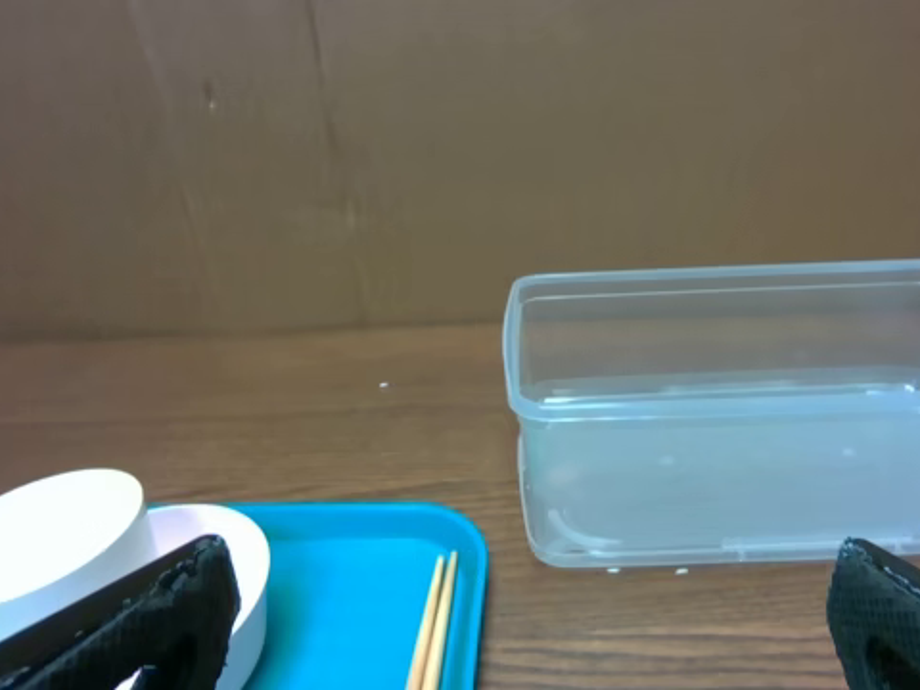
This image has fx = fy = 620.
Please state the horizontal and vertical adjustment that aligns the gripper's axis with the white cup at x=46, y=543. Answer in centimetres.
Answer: 19.0 cm left, then 10.1 cm down
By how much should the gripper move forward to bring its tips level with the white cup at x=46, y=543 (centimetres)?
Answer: 11.4 cm
